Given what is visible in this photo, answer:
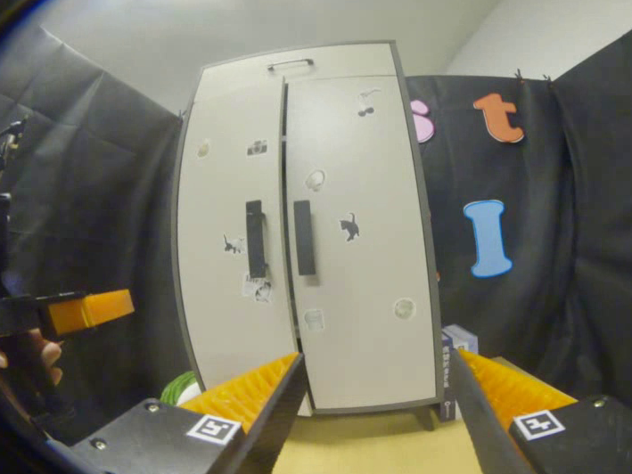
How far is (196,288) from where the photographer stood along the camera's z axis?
0.560 metres

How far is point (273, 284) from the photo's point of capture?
51.7 cm

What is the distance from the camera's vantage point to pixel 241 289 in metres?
0.533

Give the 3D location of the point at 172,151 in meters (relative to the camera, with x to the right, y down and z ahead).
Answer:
(-0.702, -0.448, 1.177)

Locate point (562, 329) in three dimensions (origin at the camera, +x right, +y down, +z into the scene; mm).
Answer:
(1032, 470, 823)

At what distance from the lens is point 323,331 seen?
512 millimetres

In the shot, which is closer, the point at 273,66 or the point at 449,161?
the point at 273,66

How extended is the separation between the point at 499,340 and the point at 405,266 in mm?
782

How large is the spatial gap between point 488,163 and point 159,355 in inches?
66.28

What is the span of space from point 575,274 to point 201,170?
137.6 cm

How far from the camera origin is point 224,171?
0.566m

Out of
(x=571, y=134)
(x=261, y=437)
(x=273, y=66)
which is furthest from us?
(x=571, y=134)

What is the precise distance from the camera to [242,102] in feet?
1.925

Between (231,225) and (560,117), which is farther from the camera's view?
(560,117)

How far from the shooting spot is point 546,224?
0.831 meters

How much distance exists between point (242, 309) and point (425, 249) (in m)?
0.377

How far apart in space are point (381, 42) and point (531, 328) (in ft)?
4.250

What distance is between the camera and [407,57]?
2305 millimetres

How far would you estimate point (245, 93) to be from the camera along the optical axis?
1.936ft

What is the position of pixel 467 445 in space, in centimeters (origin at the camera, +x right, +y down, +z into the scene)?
(30.5, 54.8, 40.9)

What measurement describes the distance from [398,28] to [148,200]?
252.7cm

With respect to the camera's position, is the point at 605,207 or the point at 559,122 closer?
the point at 605,207

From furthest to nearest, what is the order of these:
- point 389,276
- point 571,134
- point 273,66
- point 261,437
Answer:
point 571,134 → point 273,66 → point 389,276 → point 261,437
